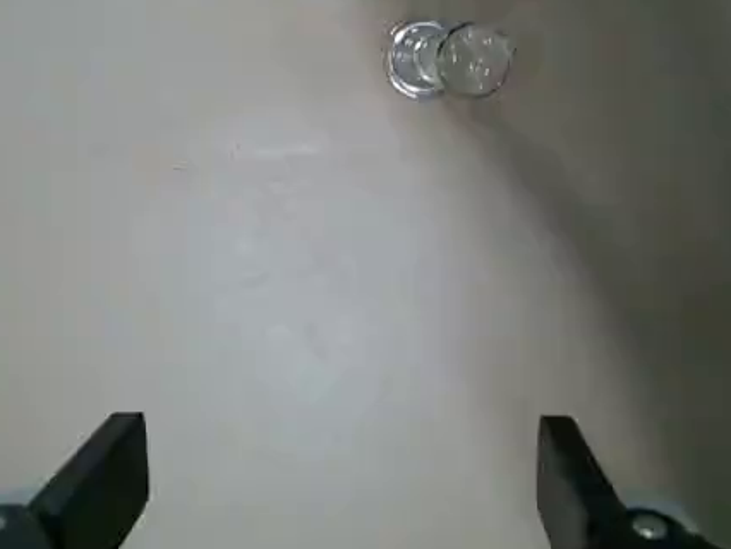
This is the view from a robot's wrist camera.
Which way, and how far, should the hand shift sideways to be centered on the graduated cylinder @ (x=447, y=60) in centimetres? Number only. Positive means left. -> -5.1
Given the gripper's current pointing direction, how far ahead of the fingertips is the graduated cylinder @ (x=447, y=60) in centimetres? Number only. -> 36.7
